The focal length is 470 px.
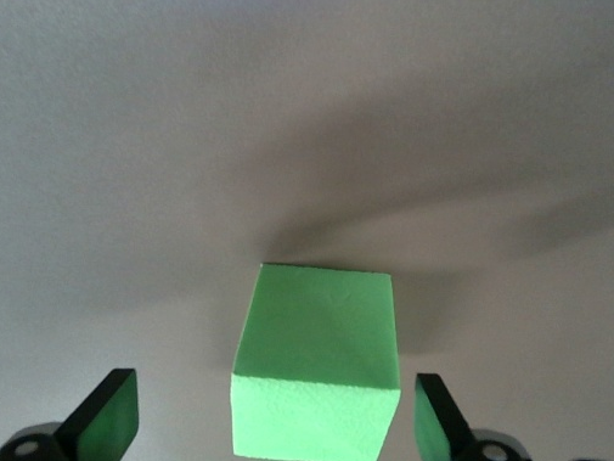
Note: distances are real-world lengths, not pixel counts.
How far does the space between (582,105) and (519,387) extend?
0.169 metres

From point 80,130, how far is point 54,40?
33 mm

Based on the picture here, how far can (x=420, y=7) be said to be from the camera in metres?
0.140

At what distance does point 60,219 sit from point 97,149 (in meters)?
0.045

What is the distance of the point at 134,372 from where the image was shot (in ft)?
0.495

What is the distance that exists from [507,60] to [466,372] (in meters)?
0.172

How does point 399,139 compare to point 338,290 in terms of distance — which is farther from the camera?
point 338,290

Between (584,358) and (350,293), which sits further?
(584,358)

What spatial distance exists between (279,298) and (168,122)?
83 millimetres

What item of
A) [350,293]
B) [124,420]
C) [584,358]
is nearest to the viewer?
[124,420]

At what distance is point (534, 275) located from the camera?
0.684 feet

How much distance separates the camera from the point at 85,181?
18.9 centimetres

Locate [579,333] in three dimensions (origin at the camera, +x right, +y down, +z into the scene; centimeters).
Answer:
(13.4, 5.1, 23.2)

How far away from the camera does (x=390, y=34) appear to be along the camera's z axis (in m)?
0.146

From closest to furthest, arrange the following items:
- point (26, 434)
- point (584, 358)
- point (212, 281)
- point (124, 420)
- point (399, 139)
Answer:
point (26, 434) → point (124, 420) → point (399, 139) → point (212, 281) → point (584, 358)

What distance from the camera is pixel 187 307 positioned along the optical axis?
0.772 feet

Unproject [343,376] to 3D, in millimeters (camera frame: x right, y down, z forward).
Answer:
(13, 52, 170)

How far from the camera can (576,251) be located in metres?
0.198

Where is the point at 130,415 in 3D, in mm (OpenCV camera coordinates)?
(-55, 57, 147)

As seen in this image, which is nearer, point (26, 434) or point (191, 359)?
point (26, 434)

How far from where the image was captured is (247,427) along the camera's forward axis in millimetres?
187

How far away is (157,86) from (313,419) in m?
0.134

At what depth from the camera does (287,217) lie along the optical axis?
0.641 feet
